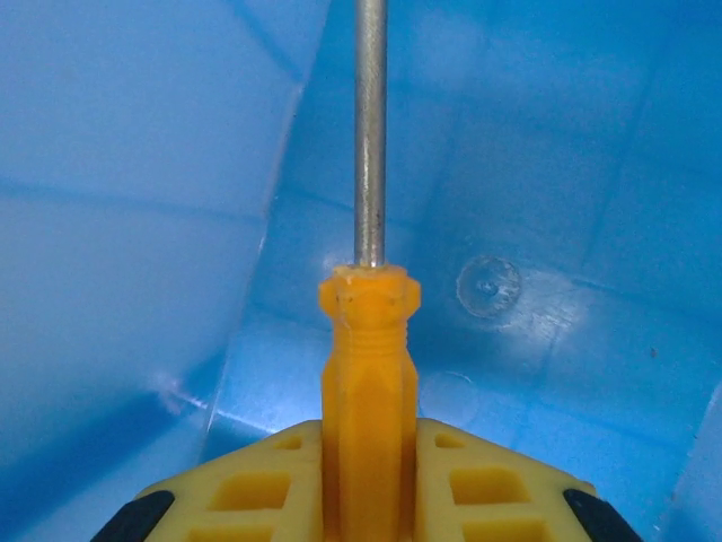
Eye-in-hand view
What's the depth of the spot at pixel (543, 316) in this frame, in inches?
Roughly 4.5 inches from the viewpoint.
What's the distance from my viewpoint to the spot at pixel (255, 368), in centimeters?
Depth: 12.8 centimeters.
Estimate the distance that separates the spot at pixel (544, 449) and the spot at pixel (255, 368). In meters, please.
It's about 0.082 meters.
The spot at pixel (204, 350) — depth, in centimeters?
I'd say 11.3 centimeters.
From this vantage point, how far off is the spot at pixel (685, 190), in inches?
Around 4.3 inches.
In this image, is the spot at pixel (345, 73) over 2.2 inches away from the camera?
yes
